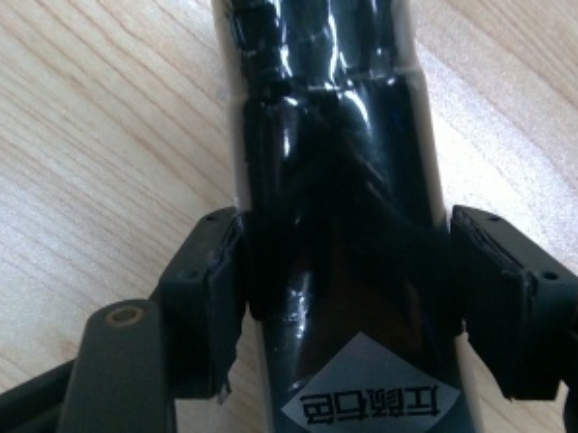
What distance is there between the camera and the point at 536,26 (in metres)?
0.102

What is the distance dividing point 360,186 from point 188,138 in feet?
0.181

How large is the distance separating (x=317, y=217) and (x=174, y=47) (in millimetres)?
64

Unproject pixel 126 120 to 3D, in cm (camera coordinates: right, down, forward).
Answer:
(-4.1, -2.5, 11.0)

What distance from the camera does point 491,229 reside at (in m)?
0.080

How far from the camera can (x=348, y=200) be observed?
0.073 m

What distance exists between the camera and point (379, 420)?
78 mm

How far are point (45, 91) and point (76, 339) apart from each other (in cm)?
6.5

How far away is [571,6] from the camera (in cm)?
10.1

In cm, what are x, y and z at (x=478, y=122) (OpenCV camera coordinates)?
(4.9, -2.4, 10.5)

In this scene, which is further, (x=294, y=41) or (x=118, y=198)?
(x=118, y=198)

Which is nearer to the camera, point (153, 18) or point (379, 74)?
point (379, 74)

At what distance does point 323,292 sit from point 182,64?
0.228ft

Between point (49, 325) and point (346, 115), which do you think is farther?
point (49, 325)

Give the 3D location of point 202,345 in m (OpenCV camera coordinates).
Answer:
(-0.015, 0.022, 0.072)

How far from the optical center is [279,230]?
0.254 feet

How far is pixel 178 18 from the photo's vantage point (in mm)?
107

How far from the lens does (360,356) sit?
7.7 centimetres

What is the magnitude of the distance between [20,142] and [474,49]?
4.68 inches

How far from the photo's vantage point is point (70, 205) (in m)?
0.113

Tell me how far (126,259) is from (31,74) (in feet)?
0.173
